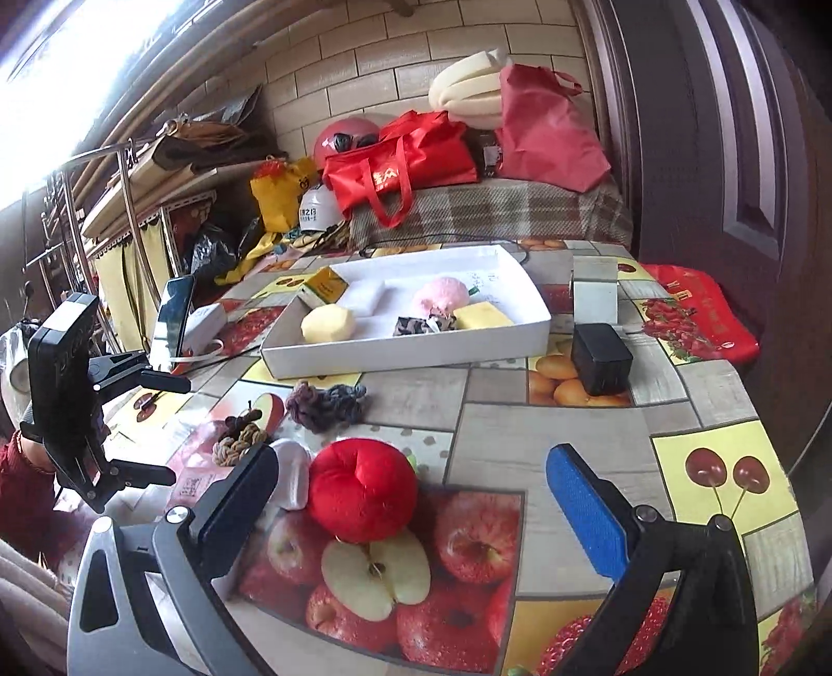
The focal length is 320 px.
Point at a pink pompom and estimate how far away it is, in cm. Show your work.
Location: (440, 294)
Opposite edges: (413, 297), (469, 296)
Size in the image = sqrt((469 - 413)^2 + (297 - 296)^2) = 56 px
Physical size: about 6.2 cm
Depth = focal length * physical size / size in the image = 320 * 6.2 / 56 = 35.4 cm
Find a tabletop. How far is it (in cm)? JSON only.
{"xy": [546, 416], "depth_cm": 23.4}
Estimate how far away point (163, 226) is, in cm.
85.8
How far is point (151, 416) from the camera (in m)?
0.298
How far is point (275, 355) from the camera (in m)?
0.308
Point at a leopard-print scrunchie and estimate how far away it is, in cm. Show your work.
Location: (416, 326)
Opposite edges: (394, 327), (455, 322)
Size in the image = sqrt((455 - 394)^2 + (327 - 322)^2) = 61 px
Physical size: about 6.1 cm
Depth = focal length * physical size / size in the image = 320 * 6.1 / 61 = 32.0 cm
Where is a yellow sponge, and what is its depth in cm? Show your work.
Location: (481, 316)
Opposite edges: (456, 318), (503, 313)
Size in the image = sqrt((503 - 456)^2 + (318 - 313)^2) = 47 px
Physical size: about 4.9 cm
Depth = focal length * physical size / size in the image = 320 * 4.9 / 47 = 33.4 cm
